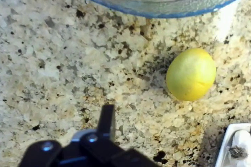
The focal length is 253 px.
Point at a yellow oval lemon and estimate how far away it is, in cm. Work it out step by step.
Location: (191, 74)
Edge pixels: (174, 97), (208, 52)
Size in the image = sqrt((208 - 174)^2 + (97 - 52)^2) = 56 px
True size ≈ 6.8 cm
Depth = focal length * true size / size in the image = 253 * 6.8 / 56 = 30.7 cm
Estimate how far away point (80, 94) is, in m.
0.344
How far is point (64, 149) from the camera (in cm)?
11.4
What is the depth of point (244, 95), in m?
0.390
